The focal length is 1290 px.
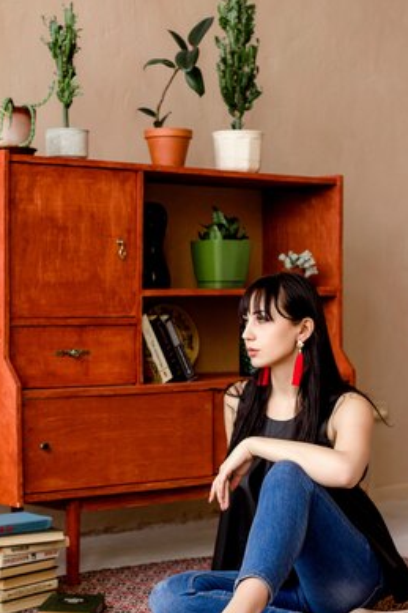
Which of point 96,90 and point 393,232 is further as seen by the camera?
point 393,232

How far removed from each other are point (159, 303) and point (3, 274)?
1.05 metres

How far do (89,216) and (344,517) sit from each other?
1.52m

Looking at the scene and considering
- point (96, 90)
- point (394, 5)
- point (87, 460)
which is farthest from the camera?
point (394, 5)

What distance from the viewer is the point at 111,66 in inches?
194

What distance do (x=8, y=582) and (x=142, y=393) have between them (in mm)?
842

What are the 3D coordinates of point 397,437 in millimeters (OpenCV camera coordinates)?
(908, 613, 6039)

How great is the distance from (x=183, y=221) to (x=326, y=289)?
0.66 metres

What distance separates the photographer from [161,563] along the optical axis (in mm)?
4413

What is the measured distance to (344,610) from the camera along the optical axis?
3.24 metres

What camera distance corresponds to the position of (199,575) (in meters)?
3.22

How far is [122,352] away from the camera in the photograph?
4276mm

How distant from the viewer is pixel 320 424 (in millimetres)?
3300

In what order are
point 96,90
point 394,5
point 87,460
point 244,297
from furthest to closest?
point 394,5 → point 96,90 → point 87,460 → point 244,297

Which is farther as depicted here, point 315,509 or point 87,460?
point 87,460

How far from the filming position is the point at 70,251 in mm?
4144

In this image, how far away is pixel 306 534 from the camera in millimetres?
3088

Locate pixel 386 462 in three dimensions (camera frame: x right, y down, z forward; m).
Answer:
(0.85, 0.72, 5.98)

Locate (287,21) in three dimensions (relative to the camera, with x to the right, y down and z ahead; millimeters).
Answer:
(358, -1223, 5532)

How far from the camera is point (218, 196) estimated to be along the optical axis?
17.2 ft

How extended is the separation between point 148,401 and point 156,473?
9.6 inches

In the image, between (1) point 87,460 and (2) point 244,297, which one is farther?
(1) point 87,460

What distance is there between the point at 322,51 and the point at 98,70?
122 centimetres
